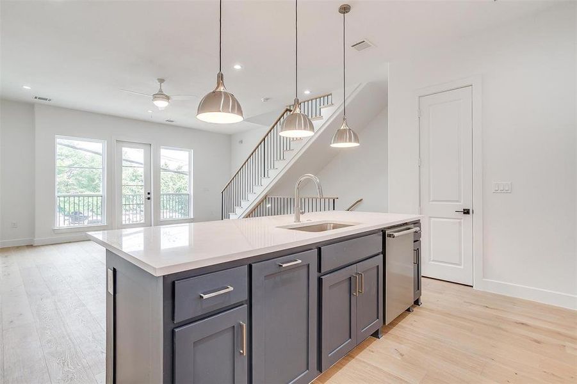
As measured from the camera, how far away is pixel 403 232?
232 cm

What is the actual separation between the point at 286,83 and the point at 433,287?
373 cm

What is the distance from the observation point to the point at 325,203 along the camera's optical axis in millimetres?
6051

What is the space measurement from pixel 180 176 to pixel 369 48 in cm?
631

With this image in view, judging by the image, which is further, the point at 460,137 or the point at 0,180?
the point at 0,180

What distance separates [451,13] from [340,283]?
2953mm

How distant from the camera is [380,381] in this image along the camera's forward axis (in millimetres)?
1681

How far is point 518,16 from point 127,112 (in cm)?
699

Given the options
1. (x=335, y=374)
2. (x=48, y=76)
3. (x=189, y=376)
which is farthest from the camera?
(x=48, y=76)

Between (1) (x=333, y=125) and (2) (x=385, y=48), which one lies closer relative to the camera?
(2) (x=385, y=48)

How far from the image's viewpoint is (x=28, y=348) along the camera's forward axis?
2.05 metres

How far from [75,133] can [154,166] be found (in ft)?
5.87

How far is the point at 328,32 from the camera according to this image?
3178mm

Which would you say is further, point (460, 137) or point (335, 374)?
point (460, 137)

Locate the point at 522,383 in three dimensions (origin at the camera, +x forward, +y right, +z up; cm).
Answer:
(166, 139, -113)

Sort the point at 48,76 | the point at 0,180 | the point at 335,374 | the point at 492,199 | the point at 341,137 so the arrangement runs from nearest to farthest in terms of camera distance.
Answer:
the point at 335,374 → the point at 341,137 → the point at 492,199 → the point at 48,76 → the point at 0,180

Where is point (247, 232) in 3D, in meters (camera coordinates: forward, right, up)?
(1.72, -0.25, -0.25)

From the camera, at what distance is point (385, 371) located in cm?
177

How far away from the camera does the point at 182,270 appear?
3.39ft

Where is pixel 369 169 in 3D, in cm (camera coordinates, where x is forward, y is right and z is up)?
(583, 168, 46)

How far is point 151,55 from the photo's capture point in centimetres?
368

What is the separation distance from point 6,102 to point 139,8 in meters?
4.91

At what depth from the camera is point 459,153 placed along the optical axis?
133 inches
